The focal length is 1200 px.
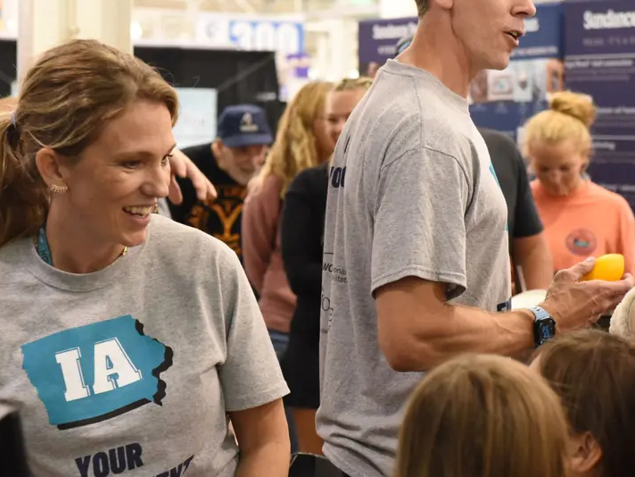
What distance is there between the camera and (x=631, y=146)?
21.3ft

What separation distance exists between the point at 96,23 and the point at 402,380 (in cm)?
375

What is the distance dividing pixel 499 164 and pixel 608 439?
2.08 metres

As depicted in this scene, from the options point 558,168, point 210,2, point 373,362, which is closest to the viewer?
point 373,362

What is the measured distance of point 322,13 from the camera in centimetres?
1950

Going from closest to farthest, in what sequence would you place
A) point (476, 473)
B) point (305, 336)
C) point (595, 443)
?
point (476, 473)
point (595, 443)
point (305, 336)

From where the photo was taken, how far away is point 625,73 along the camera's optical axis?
644 cm

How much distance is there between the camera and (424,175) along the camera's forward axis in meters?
2.01

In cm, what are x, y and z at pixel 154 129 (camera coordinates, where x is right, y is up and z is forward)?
(-26, 17, 189)

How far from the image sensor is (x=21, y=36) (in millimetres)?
5543

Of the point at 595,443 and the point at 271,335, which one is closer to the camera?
the point at 595,443

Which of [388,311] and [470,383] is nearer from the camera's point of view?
[470,383]

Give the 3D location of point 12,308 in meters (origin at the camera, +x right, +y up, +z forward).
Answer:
(-0.47, -0.11, 1.85)

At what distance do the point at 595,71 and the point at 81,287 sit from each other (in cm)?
524

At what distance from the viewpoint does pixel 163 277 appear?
1925mm

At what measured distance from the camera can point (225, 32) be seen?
15.6 metres

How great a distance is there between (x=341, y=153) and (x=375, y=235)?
274 mm

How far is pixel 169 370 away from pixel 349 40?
61.4ft

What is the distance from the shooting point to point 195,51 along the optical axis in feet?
25.8

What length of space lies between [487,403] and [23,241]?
0.93 m

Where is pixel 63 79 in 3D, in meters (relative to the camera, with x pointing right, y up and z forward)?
(-0.40, 0.25, 1.87)

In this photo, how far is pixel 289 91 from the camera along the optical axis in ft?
59.2

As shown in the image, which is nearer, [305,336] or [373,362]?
[373,362]
